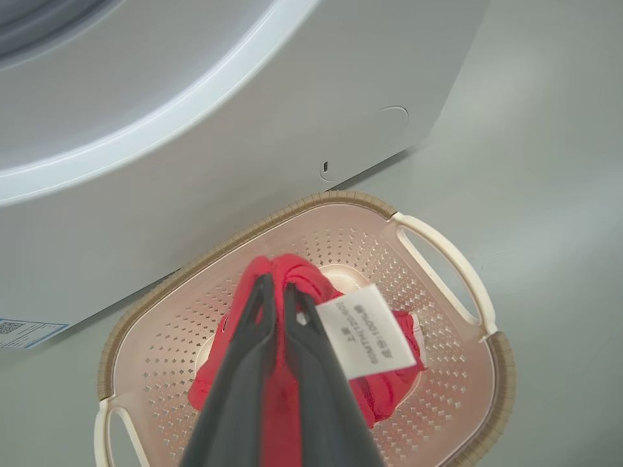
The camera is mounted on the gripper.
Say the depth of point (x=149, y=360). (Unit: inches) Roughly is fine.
Point (x=149, y=360) sits about 11 inches away.

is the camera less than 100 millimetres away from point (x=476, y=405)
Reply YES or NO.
NO

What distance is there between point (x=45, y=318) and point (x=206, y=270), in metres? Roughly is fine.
My estimate is 0.21 metres.

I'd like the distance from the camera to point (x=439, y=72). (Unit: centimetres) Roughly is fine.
Point (x=439, y=72) sits about 31 centimetres away.

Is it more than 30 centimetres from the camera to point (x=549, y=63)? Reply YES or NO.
YES

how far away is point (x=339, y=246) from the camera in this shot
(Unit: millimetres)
335 millimetres, roughly.

